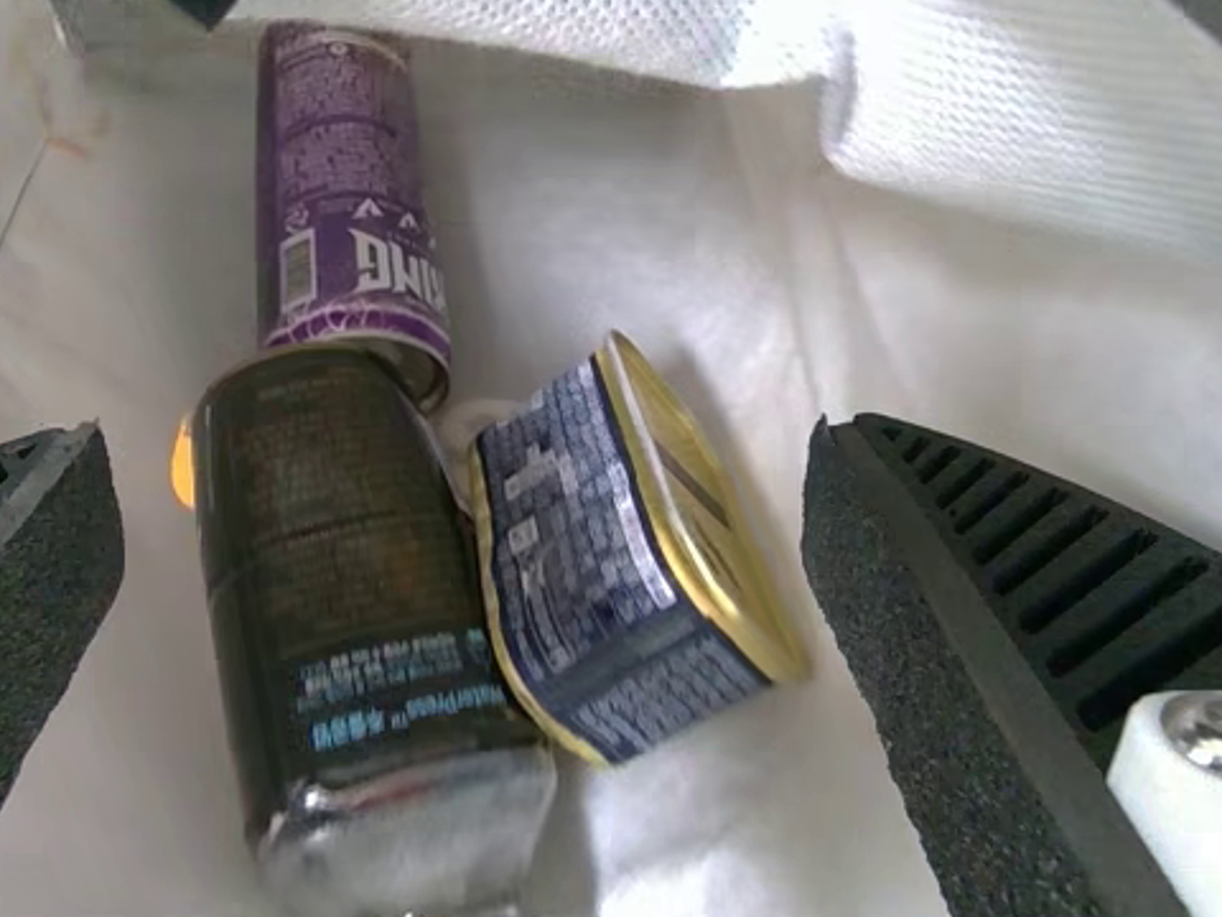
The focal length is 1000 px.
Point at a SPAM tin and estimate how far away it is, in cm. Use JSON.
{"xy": [599, 551], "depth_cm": 22.2}
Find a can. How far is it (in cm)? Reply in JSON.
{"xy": [352, 197], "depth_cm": 30.4}
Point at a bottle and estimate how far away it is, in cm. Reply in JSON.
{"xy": [342, 587], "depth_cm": 21.4}
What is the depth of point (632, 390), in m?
0.248
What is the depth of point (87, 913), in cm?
24.0
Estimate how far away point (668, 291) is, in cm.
33.9
